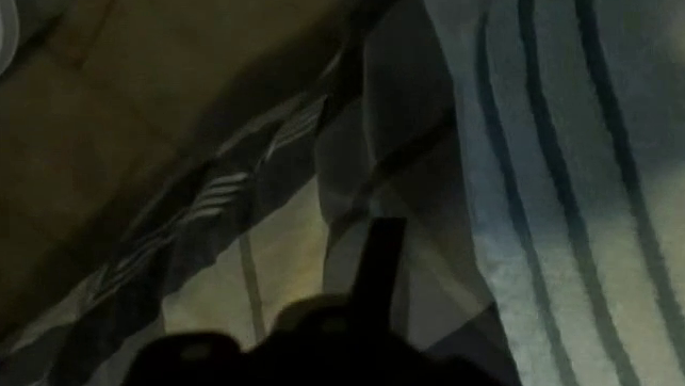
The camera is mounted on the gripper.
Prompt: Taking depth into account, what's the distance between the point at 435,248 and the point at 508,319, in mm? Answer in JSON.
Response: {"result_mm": 55}

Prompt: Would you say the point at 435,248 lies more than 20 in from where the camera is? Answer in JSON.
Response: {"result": false}

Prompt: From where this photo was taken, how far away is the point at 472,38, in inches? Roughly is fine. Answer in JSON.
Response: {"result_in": 12}

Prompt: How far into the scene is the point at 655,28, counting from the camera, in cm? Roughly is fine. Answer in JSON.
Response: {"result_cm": 24}

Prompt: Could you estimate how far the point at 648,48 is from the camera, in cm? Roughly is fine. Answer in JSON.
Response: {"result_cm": 24}

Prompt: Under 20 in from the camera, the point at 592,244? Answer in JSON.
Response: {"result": true}

